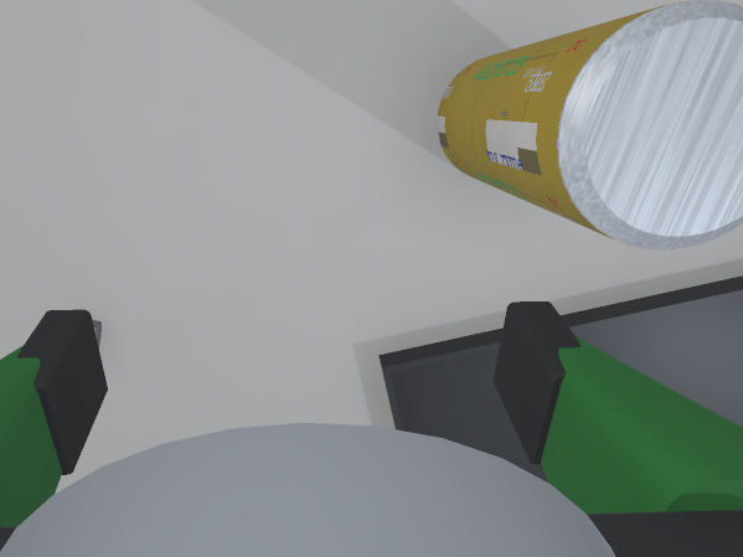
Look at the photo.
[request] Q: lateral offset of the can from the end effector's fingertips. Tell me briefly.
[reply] 2.8 inches right.
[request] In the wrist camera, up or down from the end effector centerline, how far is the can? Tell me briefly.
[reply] About 1.2 inches up.
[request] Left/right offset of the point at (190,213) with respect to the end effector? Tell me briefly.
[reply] That's 1.9 inches left.
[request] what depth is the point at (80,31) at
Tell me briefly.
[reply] Roughly 9.5 inches.
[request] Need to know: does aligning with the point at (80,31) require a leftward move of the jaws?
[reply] yes
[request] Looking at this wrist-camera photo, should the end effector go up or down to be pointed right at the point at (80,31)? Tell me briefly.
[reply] It has to go up to point at the point at (80,31).
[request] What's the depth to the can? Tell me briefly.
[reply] Its depth is about 4.7 inches.
